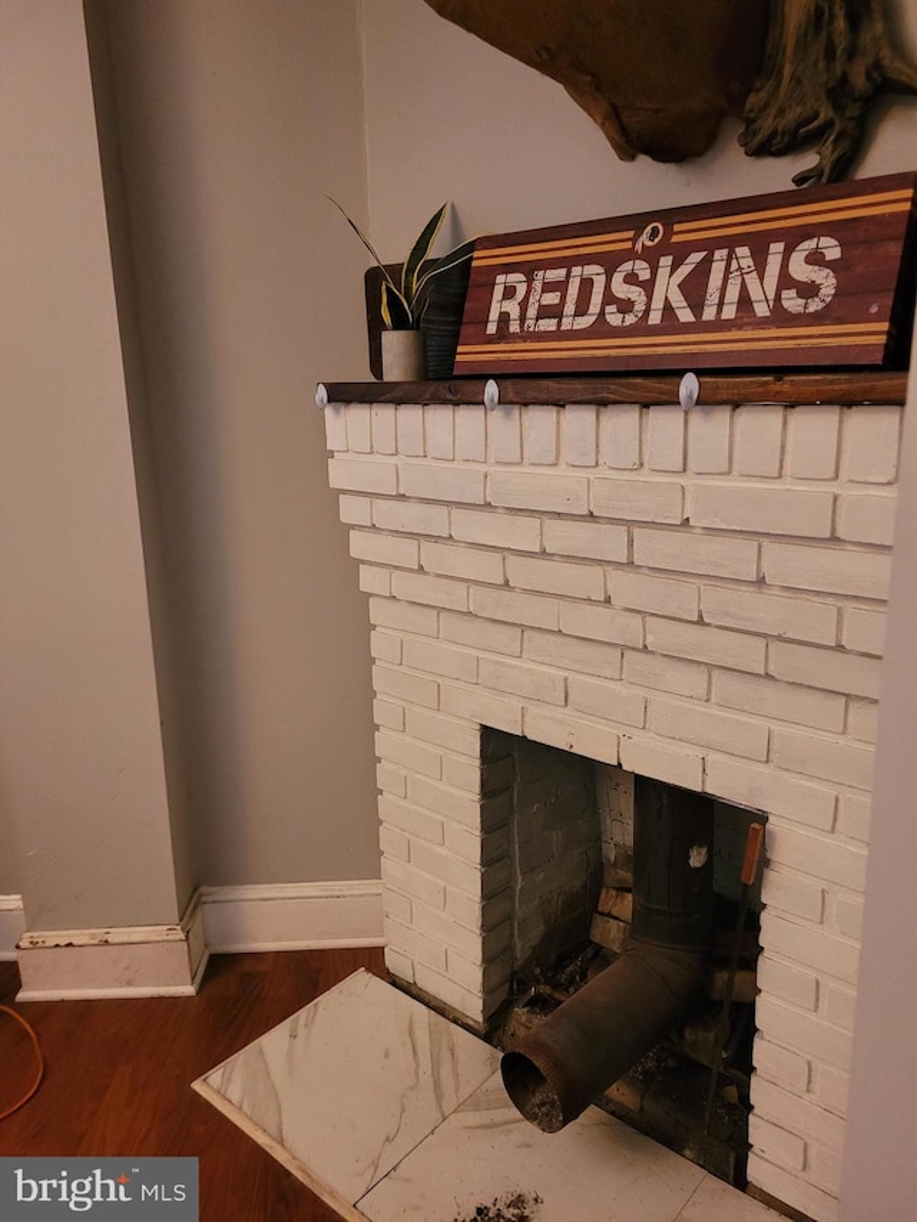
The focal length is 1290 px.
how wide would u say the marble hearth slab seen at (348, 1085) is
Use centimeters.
46.8 cm.
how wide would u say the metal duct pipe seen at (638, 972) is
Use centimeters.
14.3 cm.
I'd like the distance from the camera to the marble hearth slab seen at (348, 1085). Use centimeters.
227.2 cm.
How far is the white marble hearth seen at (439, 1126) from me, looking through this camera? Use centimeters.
217.5 cm.
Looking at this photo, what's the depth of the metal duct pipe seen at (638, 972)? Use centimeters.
218.2 cm.
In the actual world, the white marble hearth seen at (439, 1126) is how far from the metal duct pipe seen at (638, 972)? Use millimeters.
424 mm.
